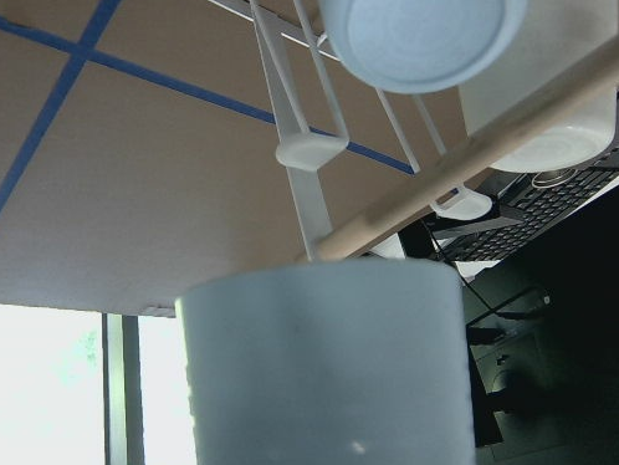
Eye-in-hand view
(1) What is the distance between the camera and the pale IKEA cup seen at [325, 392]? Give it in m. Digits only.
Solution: 0.113
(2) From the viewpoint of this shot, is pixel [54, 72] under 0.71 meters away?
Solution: Yep.
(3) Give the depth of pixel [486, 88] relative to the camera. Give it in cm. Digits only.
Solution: 23.9
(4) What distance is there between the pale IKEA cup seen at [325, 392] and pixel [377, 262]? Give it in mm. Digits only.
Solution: 28
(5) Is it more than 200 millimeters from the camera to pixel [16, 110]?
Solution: Yep.
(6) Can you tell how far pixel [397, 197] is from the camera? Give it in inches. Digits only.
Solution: 9.2
